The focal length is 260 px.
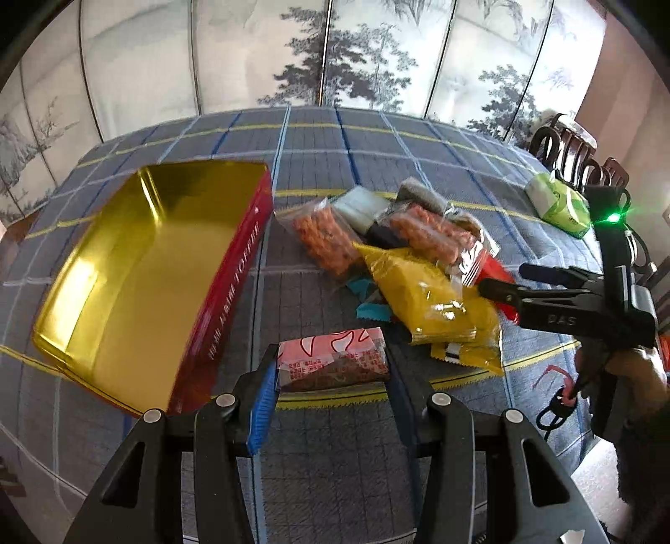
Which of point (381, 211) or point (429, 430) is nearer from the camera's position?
point (429, 430)

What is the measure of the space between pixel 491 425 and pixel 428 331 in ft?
0.28

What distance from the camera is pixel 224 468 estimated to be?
4.8cm

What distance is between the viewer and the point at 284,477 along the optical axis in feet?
0.42

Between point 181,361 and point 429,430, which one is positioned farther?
point 181,361

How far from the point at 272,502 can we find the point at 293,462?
0.03 meters

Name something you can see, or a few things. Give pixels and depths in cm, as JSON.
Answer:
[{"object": "pink snack packet", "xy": [333, 362], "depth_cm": 10.8}, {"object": "open toffee tin", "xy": [126, 268], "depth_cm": 20.0}, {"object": "yellow bag", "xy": [423, 293], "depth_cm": 16.1}]

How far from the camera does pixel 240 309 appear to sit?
19.2cm

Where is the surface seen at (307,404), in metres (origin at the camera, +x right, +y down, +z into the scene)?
(-0.018, 0.079, 0.157)

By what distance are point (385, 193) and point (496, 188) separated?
0.23m

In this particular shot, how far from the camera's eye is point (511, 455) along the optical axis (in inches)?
1.83

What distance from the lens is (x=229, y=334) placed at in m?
0.18

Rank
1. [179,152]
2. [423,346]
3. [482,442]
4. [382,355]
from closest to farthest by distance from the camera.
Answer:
[482,442] < [382,355] < [423,346] < [179,152]

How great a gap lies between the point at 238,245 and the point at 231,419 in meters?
0.13

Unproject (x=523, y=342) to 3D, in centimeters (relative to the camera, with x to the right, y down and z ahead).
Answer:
(18.5, 5.7, 19.7)

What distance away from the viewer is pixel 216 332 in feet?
0.51

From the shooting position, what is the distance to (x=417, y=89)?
2.701 ft

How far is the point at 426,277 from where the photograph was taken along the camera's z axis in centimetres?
17.4
